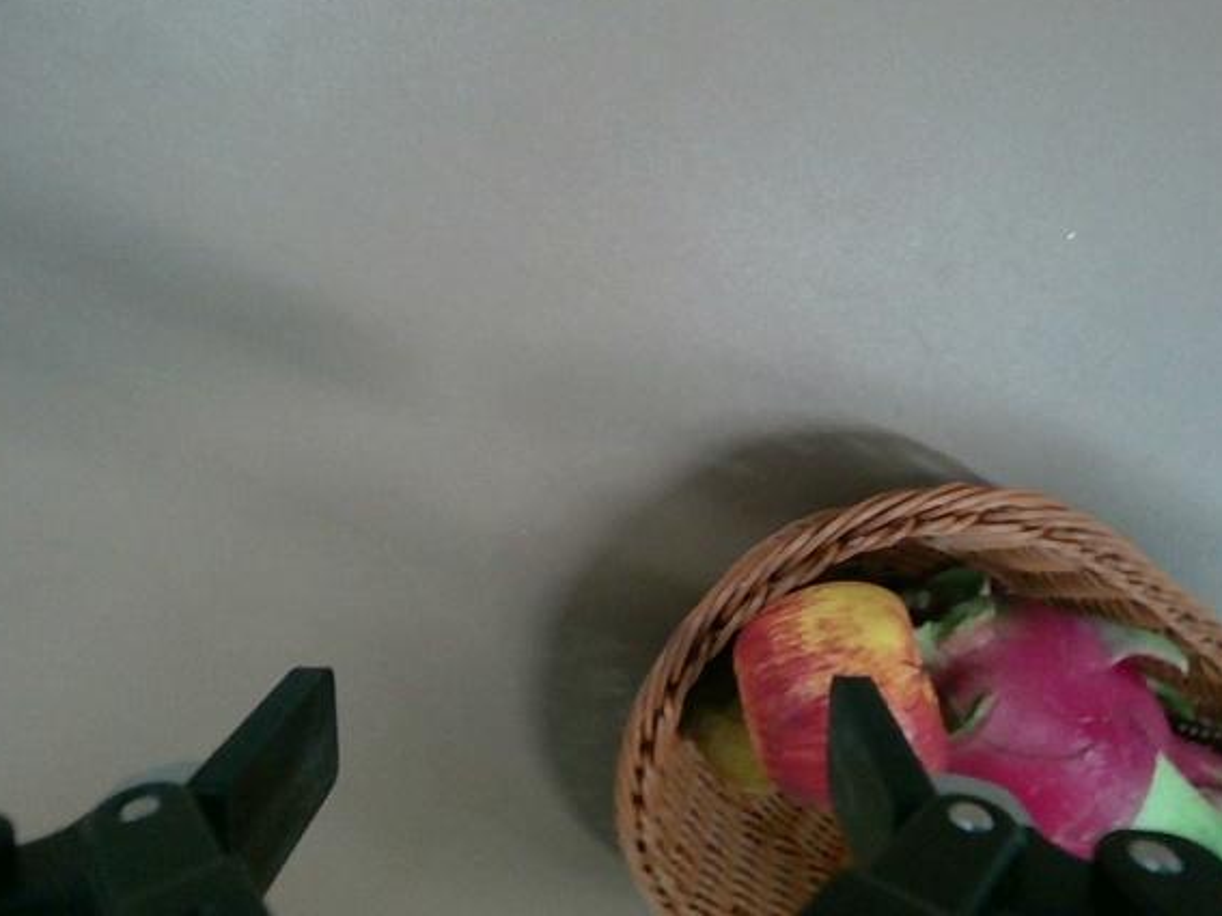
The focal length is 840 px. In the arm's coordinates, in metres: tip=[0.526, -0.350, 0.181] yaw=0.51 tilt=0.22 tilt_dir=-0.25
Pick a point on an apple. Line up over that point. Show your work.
Apple: pixel (828, 630)
Where the gripper would land: (537, 454)
Gap right in the picture ~ 0.085 m
Gap up in the picture ~ -0.034 m
Picture right, in the arm's axes = (cos(yaw), sin(yaw)) = (cos(0.51), sin(0.51)) = (0.873, 0.488)
Picture up, in the arm's axes = (-sin(yaw), cos(yaw)) = (-0.488, 0.873)
Move = gap right * picture right + gap up * picture up = 0.085 * (0.873, 0.488) + (-0.034) * (-0.488, 0.873) = (0.091, 0.012) m
New position = tip + move = (0.526, -0.350) + (0.091, 0.012) = (0.617, -0.338) m
Distance to move = sqrt(0.091**2 + 0.012**2) = 0.092 m
Lined up before moving (within 0.02 m)? 0.092 >= 0.02, so no
